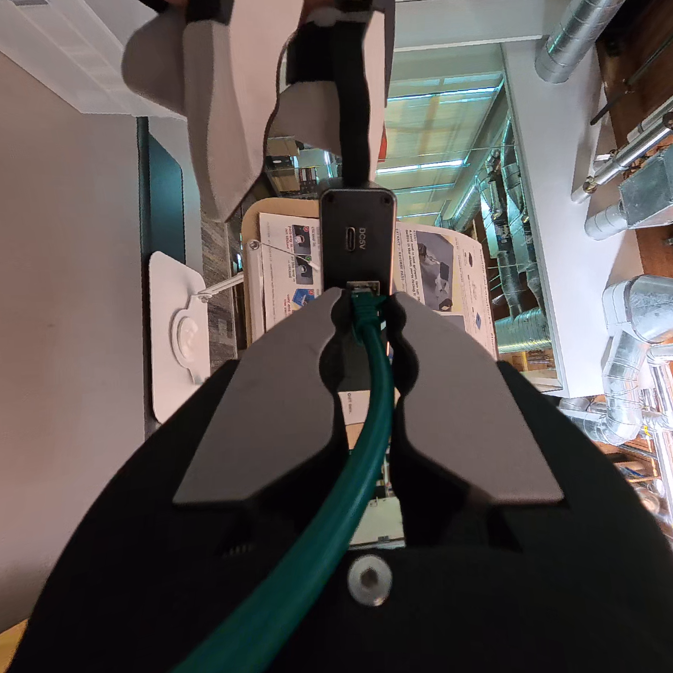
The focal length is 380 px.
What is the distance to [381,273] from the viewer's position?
14.2 cm

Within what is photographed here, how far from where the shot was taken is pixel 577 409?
308.4 cm

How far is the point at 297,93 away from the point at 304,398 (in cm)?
17.4

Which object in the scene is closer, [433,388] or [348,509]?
[348,509]

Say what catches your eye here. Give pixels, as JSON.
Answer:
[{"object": "green ethernet cord", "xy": [380, 414]}]

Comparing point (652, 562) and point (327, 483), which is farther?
point (327, 483)

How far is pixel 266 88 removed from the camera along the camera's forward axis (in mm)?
119

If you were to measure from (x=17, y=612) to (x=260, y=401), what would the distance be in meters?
0.35

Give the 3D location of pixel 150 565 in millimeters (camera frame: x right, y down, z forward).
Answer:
(-27, 33, 61)

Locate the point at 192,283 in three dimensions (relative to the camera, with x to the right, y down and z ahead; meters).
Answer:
(-0.221, -0.085, 0.617)

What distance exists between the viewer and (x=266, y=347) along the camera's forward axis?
0.335 feet

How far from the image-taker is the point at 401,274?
1.788 feet

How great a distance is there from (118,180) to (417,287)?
15.73 inches

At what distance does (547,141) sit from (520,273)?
69.59 inches

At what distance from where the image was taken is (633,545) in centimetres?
5.5

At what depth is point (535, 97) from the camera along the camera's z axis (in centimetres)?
283.3

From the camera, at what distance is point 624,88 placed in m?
2.34
